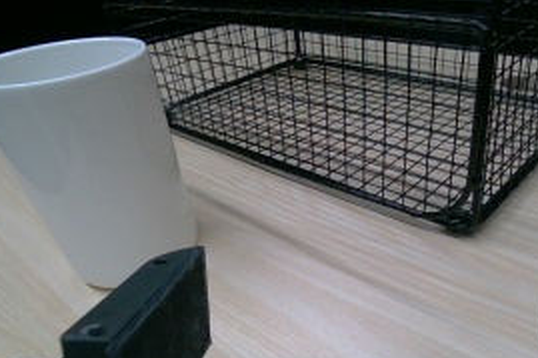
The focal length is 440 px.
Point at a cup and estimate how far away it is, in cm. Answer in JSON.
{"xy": [81, 153], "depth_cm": 16.8}
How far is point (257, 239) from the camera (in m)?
0.242
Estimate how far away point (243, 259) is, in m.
0.228
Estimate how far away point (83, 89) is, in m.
0.156
